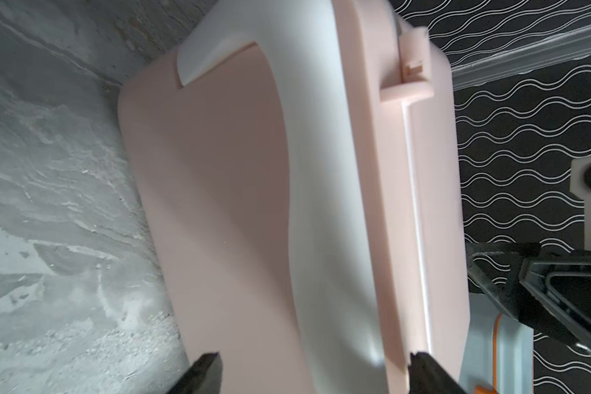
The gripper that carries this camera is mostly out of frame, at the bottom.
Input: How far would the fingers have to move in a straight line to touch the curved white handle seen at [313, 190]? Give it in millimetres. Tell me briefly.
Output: About 58 millimetres from the curved white handle seen at [313, 190].
